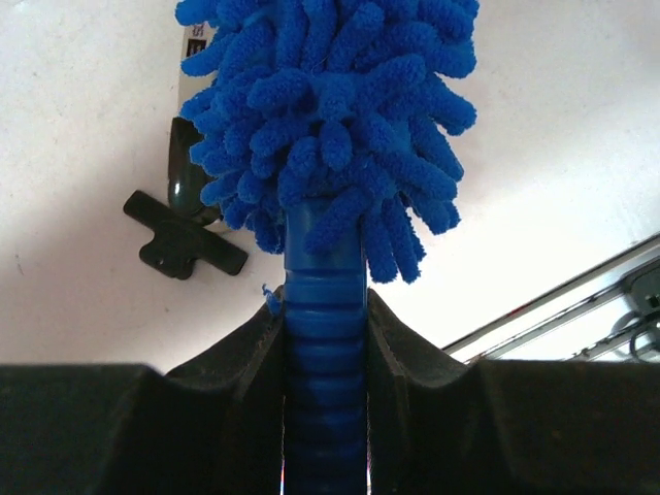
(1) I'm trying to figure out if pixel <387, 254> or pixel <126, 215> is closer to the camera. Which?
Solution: pixel <387, 254>
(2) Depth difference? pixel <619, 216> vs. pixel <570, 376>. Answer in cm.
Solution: I'd say 23.6 centimetres.
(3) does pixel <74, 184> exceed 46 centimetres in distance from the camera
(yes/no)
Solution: no
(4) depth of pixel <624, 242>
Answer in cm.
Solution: 27.0 centimetres.
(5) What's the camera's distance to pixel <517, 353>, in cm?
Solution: I'd estimate 28.2 centimetres.
